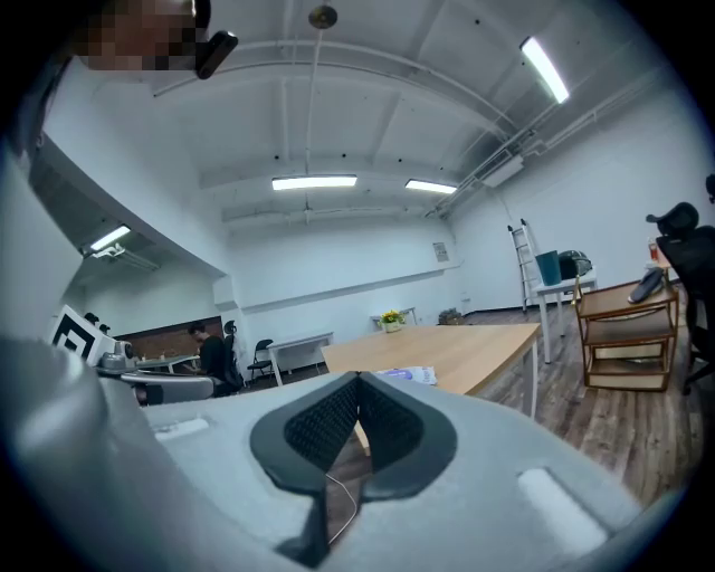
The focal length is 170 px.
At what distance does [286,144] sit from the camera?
1708 mm

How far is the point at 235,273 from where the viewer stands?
2828 millimetres

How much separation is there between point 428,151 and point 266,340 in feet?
15.22

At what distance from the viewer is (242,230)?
9.792 feet

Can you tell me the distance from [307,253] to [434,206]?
327.2 centimetres

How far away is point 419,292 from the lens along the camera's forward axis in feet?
12.93

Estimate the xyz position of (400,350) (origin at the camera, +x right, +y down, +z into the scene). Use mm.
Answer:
(199, 317, 801)

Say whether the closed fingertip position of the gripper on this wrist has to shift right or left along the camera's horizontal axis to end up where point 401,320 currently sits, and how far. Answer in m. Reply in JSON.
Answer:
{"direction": "right", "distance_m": 0.349}

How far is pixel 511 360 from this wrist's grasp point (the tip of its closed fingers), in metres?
0.56

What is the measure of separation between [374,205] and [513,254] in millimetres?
3239

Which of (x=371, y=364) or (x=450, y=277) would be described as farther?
(x=450, y=277)

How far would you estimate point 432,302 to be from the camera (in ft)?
13.10

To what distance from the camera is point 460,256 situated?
4.32 metres

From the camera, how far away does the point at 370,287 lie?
3.63 m

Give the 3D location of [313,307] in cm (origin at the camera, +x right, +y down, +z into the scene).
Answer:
(-93.3, 41.0, 323.5)

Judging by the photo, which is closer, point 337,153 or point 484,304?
point 337,153

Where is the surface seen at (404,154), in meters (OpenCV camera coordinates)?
(0.794, -2.379, 2.515)

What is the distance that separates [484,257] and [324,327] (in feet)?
13.48

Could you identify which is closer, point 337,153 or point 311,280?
point 337,153

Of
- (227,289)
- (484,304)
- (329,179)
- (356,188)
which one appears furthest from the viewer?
(484,304)

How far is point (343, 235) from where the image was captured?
3.57m

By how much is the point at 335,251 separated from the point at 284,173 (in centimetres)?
177.3

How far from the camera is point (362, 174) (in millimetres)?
2532

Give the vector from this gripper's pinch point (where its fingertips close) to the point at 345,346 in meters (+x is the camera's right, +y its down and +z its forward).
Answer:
(-0.102, 0.384, 1.080)

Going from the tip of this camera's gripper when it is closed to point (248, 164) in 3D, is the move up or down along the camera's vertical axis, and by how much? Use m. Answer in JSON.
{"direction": "up", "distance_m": 1.869}

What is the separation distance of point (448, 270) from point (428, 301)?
1.13 m

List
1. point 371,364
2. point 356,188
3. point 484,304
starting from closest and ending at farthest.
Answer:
1. point 371,364
2. point 356,188
3. point 484,304
